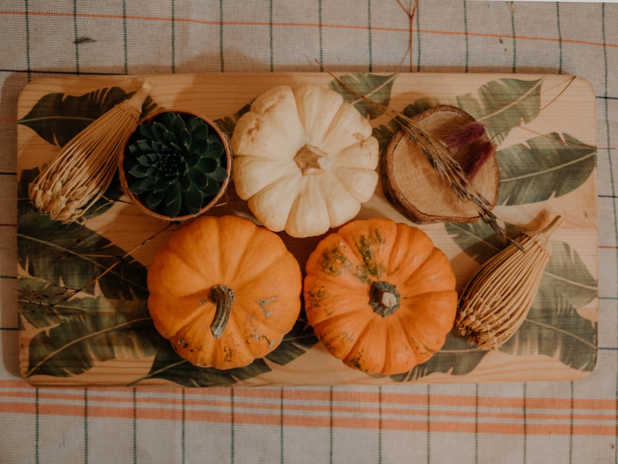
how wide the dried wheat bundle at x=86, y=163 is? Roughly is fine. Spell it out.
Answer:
thirty-seven millimetres
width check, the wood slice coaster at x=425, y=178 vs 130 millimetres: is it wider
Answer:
no
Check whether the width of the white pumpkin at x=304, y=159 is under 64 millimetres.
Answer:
no
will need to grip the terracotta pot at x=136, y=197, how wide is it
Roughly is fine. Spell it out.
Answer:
sixty-four millimetres
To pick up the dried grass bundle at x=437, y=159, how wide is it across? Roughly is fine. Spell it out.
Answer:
fifteen millimetres
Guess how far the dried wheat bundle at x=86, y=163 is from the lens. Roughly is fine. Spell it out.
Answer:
three hundred fifty-two millimetres
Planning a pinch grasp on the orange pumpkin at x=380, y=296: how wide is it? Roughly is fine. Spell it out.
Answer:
ninety-five millimetres
